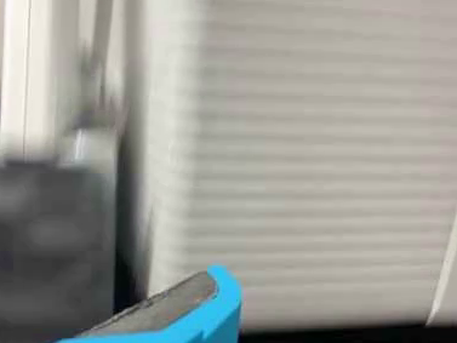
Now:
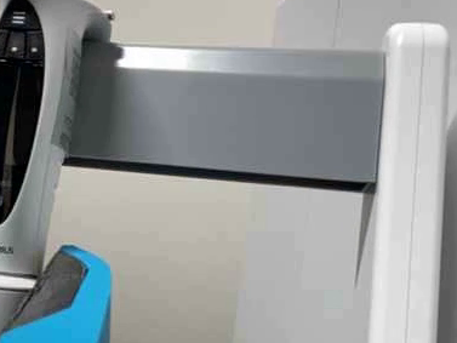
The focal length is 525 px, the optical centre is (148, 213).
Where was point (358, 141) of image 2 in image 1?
out of view
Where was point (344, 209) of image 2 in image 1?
out of view
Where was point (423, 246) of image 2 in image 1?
out of view
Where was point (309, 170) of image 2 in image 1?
out of view
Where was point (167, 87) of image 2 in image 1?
out of view
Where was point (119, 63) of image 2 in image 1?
out of view
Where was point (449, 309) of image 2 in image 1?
out of view
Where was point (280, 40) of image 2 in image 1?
out of view
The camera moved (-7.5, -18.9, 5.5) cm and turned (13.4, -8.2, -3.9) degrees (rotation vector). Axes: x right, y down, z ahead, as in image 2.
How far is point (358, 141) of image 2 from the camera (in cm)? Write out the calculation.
Match in image 1: out of view, so can't triangulate
Depth by eye ≈ 18.8 cm
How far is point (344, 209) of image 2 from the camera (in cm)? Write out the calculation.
Match in image 1: out of view, so can't triangulate
Depth by eye ≈ 28.4 cm
